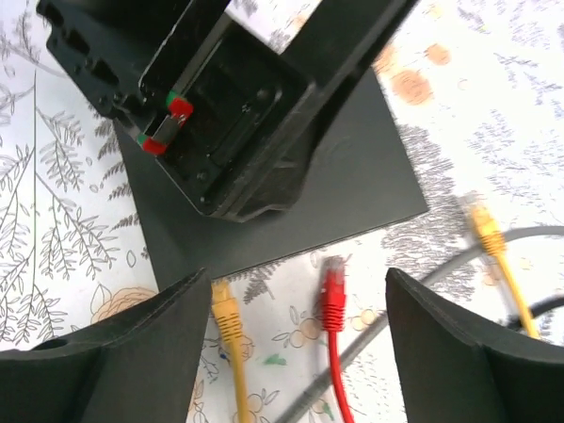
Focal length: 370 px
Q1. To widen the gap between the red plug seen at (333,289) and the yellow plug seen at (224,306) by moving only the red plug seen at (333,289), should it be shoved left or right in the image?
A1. right

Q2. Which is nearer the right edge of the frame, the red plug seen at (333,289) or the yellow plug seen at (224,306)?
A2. the red plug

